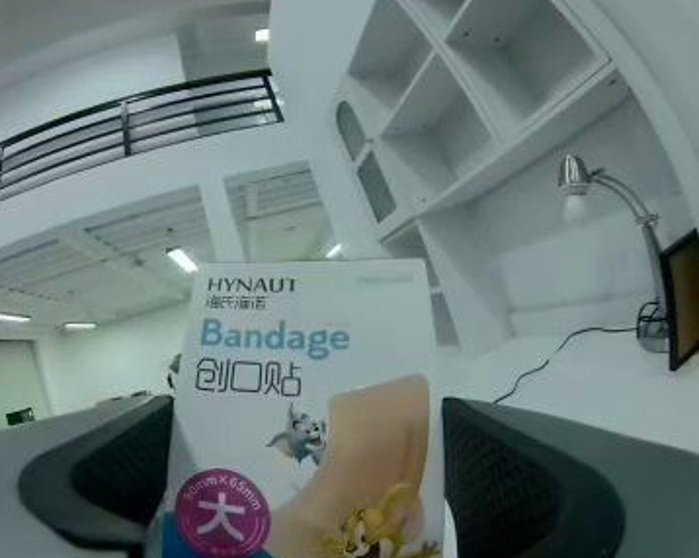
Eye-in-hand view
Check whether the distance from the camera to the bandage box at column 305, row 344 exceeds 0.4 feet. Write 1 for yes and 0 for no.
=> 0
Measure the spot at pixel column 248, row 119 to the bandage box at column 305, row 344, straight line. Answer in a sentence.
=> In the real scene, the spot at pixel column 248, row 119 and the bandage box at column 305, row 344 are separated by 10.0 feet, point to point.
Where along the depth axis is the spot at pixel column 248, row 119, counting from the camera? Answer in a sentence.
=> The spot at pixel column 248, row 119 has a depth from the camera of 8.2 feet.
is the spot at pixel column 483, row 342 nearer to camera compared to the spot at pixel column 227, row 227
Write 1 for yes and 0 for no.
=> 1
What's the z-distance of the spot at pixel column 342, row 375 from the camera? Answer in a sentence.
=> The image puts the spot at pixel column 342, row 375 at a depth of 0.3 feet.
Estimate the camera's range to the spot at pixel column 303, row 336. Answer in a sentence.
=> The spot at pixel column 303, row 336 is at a depth of 0.3 feet.
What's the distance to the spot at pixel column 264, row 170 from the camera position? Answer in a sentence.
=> The spot at pixel column 264, row 170 is at a depth of 7.6 feet.
